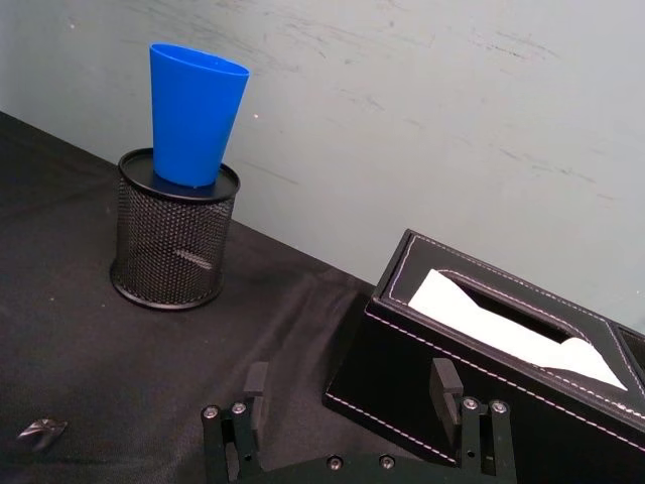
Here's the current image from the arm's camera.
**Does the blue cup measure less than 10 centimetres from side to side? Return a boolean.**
true

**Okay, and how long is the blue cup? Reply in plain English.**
Lengthwise, the blue cup comes in at around 9.3 centimetres.

